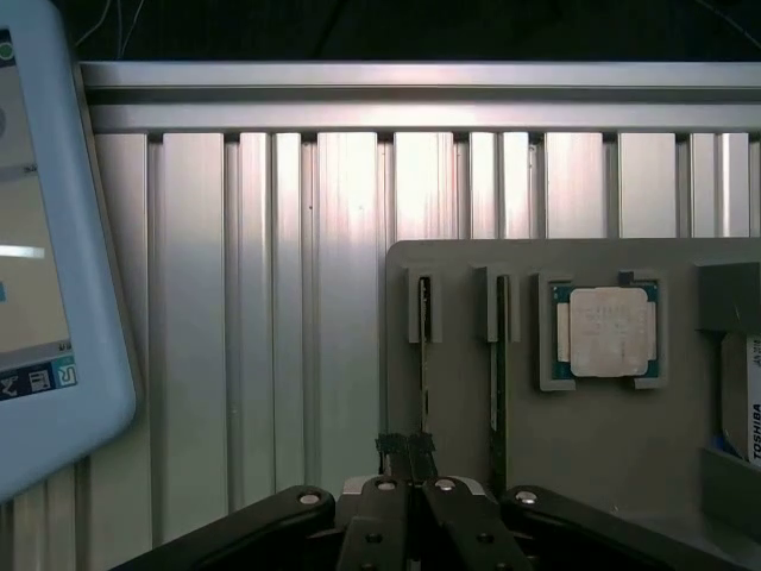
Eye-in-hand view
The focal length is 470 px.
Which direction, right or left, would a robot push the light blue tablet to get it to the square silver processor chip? Right.
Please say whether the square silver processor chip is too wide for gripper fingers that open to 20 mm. Yes.
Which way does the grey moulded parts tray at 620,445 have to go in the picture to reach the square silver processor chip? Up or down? Up.
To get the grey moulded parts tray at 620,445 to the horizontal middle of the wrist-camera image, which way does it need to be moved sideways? Left.
